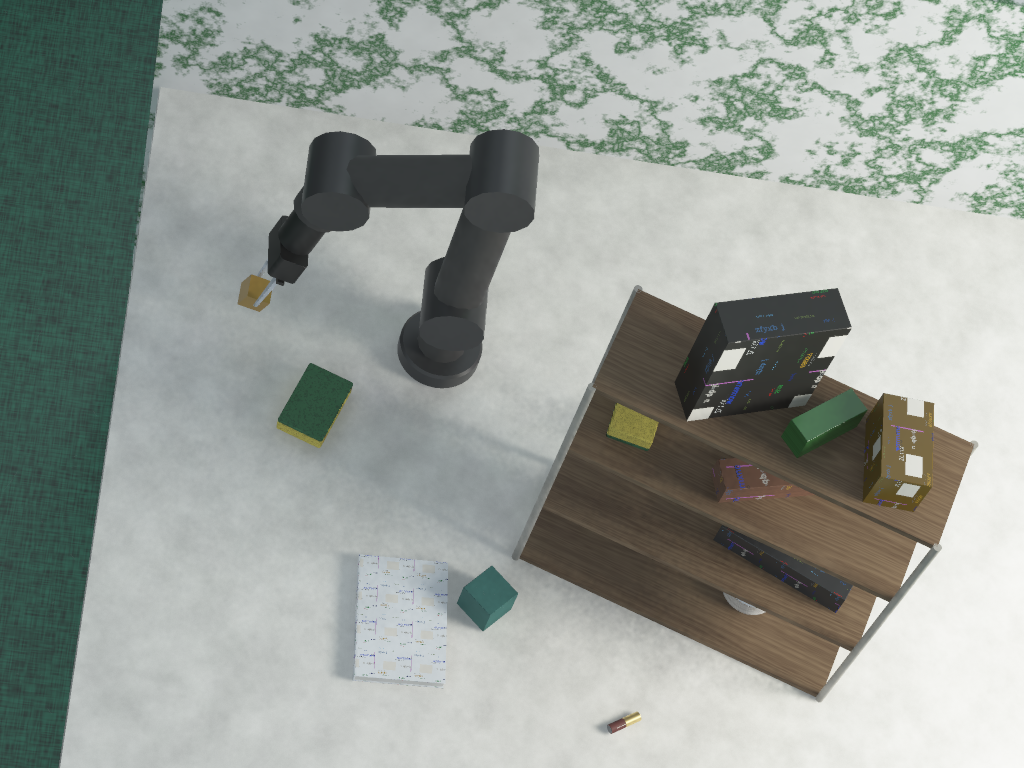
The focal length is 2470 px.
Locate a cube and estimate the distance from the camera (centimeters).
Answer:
[487, 598], 351.4 centimeters

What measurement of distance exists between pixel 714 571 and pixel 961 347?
0.735 metres

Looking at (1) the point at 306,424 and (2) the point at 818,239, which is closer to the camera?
(1) the point at 306,424

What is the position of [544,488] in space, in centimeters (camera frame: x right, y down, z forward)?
(4.5, 14.5, 342.4)

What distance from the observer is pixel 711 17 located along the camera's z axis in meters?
3.702

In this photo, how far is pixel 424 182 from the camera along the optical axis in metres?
3.380

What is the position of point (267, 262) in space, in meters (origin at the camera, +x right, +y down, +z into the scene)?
(-0.361, -0.180, 3.642)

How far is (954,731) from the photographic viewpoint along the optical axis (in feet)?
11.872

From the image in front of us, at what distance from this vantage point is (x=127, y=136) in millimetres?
4876

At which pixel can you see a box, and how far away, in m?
(898,452), 3.143 m

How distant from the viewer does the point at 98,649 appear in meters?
3.421

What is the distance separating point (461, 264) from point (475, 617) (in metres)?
0.507

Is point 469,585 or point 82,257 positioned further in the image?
point 82,257

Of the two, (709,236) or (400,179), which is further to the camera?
(709,236)

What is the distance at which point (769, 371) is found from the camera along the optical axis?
3120mm

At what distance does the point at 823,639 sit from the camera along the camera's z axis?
3.641m

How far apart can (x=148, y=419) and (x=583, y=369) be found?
67.5 cm

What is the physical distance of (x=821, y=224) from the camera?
4.033 m

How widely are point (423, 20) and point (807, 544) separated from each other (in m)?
1.021
